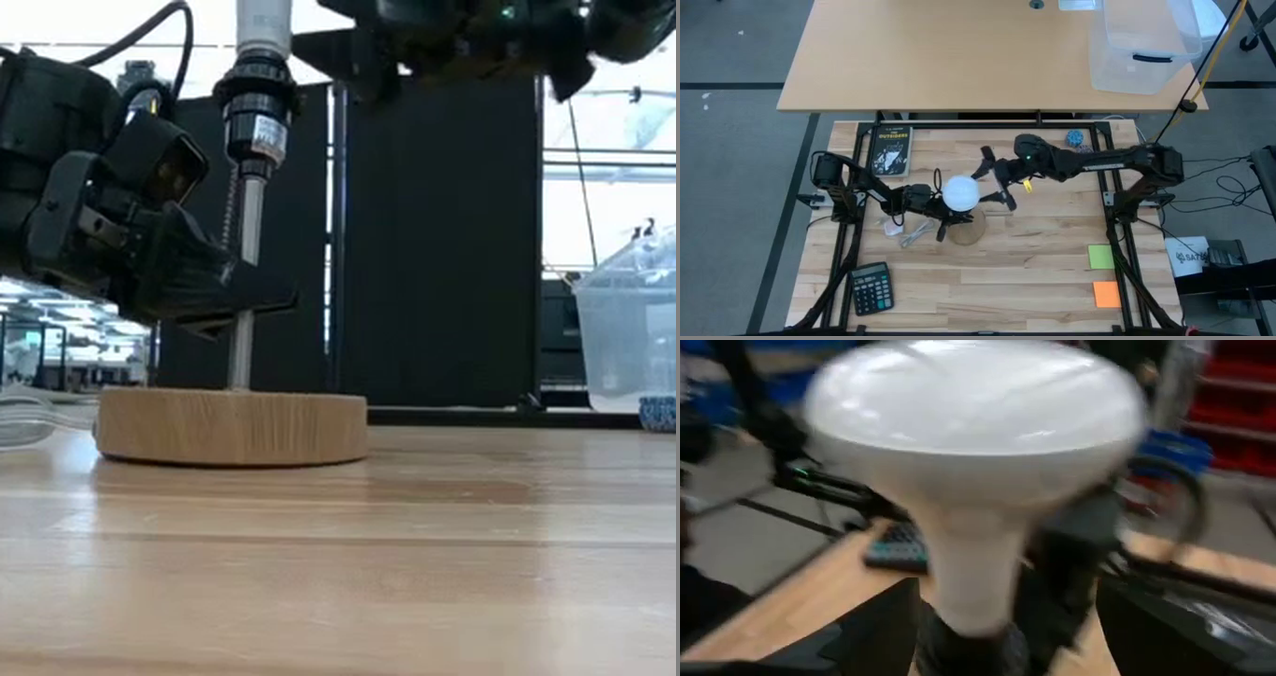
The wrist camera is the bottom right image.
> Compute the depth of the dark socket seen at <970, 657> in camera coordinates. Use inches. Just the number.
6.9
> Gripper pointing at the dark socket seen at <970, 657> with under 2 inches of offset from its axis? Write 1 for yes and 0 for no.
0
